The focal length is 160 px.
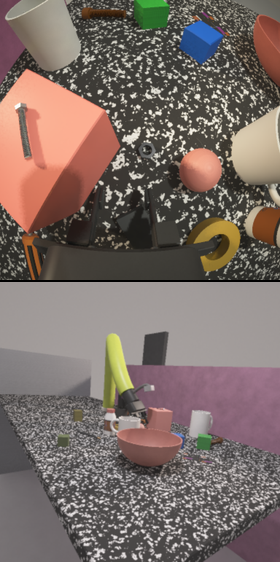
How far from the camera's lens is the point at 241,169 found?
15.6 cm

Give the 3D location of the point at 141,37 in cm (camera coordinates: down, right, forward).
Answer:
(-16.4, 0.6, 21.9)

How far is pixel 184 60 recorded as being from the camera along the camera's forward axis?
0.682 feet

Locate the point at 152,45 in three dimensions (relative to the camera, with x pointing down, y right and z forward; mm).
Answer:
(-144, 22, 214)

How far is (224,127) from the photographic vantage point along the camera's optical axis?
183 millimetres

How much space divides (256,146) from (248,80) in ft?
0.467

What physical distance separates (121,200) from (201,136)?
114mm

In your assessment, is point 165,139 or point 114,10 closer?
point 165,139

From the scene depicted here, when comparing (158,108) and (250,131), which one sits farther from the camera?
(158,108)

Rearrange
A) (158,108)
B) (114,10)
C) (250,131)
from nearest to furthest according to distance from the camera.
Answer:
(250,131), (158,108), (114,10)

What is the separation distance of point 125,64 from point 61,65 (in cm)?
9.4

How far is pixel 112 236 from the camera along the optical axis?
0.147 m

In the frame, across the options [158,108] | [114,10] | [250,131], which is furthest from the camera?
[114,10]

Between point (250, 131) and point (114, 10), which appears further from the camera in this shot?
point (114, 10)

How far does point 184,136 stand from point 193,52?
12.7cm

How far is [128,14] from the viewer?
23.7 centimetres

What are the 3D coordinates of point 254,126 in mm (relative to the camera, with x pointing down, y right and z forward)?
(-14, 123, 139)

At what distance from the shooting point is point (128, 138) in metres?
0.175

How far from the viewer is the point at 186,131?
0.589 ft

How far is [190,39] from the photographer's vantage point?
0.184 m

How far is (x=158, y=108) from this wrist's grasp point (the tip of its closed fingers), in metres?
0.102

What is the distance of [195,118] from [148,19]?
176 millimetres

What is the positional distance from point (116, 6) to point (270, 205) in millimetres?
442

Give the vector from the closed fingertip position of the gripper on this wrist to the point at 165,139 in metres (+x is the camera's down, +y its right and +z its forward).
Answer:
(-0.047, 0.043, 0.039)

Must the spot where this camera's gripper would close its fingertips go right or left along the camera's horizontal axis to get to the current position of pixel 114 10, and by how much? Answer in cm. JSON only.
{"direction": "left", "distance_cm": 2.5}

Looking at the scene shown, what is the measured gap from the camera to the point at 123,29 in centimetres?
22.4
